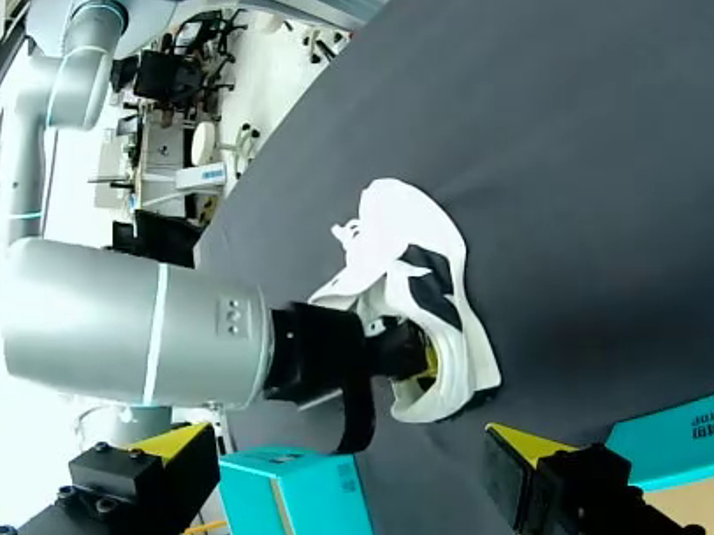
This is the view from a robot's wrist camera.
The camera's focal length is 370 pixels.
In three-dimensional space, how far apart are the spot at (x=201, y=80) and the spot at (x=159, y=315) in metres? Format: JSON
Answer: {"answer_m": 3.63}
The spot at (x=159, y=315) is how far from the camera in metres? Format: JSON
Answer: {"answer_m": 0.19}
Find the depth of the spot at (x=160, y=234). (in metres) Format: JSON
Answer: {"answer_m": 2.20}
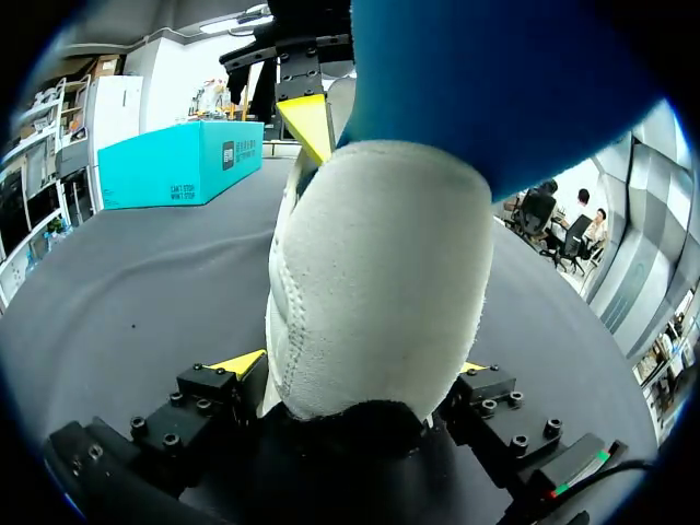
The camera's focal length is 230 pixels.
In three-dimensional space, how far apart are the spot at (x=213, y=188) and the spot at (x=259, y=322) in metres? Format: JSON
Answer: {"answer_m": 0.31}
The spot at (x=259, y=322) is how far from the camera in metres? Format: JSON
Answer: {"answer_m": 0.15}
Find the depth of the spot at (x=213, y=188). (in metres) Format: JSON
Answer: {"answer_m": 0.34}
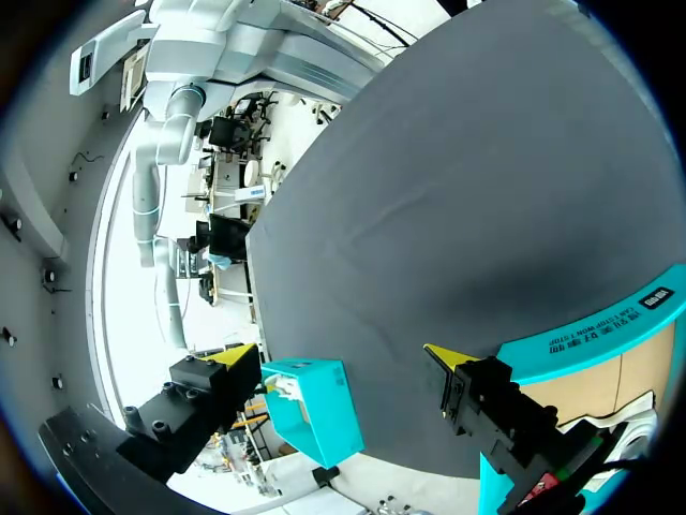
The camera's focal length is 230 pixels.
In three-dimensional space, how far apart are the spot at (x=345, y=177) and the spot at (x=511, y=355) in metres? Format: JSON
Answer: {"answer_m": 0.51}
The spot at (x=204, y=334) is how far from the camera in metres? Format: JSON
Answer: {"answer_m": 2.54}
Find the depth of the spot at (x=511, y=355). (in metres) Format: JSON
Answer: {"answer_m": 0.21}
